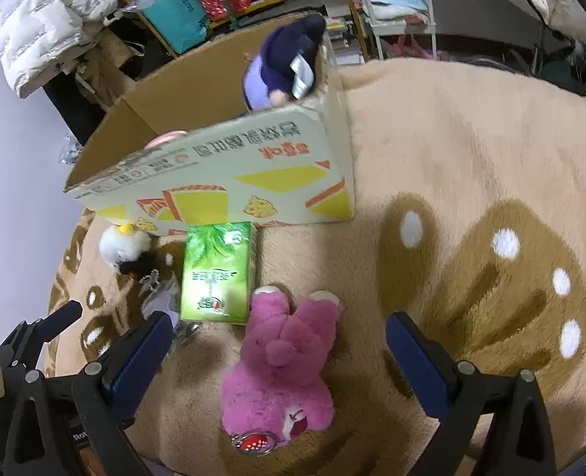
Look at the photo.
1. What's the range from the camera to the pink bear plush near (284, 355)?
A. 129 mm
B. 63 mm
A
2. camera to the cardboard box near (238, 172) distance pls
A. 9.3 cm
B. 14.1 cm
B
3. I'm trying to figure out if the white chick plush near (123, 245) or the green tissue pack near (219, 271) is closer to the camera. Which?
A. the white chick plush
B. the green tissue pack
B
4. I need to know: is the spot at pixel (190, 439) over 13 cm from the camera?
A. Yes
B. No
A
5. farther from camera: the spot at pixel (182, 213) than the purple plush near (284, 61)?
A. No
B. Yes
B
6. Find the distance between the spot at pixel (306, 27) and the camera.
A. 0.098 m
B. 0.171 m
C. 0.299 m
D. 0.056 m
A
